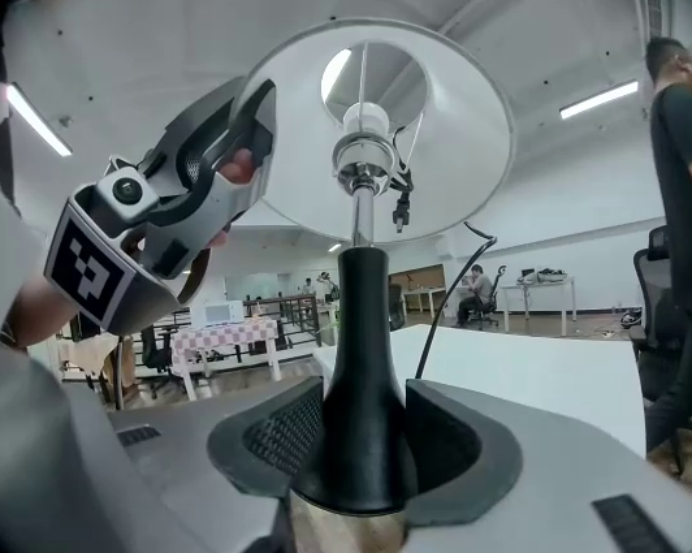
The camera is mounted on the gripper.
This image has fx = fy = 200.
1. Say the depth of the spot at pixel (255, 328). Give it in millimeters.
1851 millimeters
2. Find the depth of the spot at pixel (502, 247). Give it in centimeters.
350 centimeters
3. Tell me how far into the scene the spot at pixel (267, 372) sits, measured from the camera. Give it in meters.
2.38 meters
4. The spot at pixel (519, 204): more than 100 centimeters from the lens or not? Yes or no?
yes
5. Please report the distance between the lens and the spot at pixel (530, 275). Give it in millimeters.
2200 millimeters
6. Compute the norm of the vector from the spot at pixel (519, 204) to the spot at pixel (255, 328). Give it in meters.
4.93 meters
